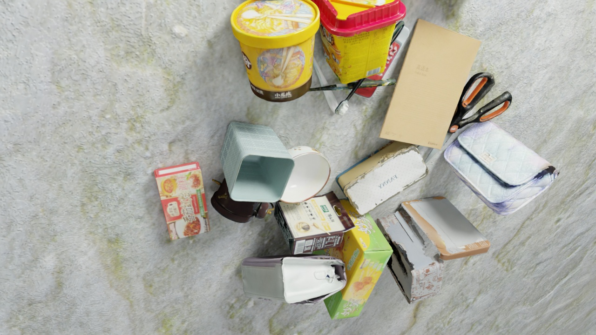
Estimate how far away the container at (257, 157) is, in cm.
70.1
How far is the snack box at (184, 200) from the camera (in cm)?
75.9
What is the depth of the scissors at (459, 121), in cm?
86.3
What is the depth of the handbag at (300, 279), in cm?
86.1
